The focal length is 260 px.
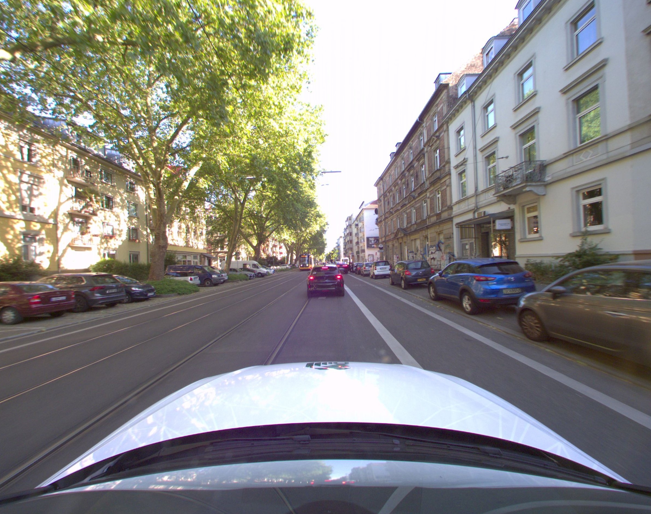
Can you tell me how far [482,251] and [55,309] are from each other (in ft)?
71.3

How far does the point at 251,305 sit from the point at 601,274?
9.47 metres

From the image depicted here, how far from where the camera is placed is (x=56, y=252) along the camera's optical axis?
836 inches

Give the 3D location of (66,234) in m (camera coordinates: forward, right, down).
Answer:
(22.25, -21.93, -1.91)

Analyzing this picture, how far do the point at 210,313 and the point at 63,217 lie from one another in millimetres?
23100

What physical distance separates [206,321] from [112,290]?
773 centimetres

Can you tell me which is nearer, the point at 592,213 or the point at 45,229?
the point at 592,213

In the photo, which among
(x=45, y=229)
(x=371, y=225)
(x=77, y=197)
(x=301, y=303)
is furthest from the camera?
(x=371, y=225)

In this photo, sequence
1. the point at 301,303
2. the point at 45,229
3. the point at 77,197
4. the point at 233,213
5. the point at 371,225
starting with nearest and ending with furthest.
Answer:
the point at 301,303, the point at 45,229, the point at 77,197, the point at 233,213, the point at 371,225

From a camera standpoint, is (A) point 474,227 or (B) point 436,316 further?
(A) point 474,227

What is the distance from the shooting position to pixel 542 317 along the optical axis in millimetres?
4805

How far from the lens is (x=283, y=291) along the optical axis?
14.7 m

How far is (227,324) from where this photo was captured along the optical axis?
269 inches

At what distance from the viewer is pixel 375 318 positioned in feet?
23.5

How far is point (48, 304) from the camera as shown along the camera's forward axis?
30.4 feet

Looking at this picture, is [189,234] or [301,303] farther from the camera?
[189,234]

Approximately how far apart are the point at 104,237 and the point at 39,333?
2305 centimetres

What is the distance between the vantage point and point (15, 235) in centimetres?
1845

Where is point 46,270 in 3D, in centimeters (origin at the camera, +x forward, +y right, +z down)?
(1814, -1935, 96)

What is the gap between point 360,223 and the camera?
7345cm

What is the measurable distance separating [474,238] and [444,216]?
4.82 metres

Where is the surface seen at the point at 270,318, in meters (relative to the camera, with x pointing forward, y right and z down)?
(7.31, -1.55, 1.71)

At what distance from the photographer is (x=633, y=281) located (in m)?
3.52
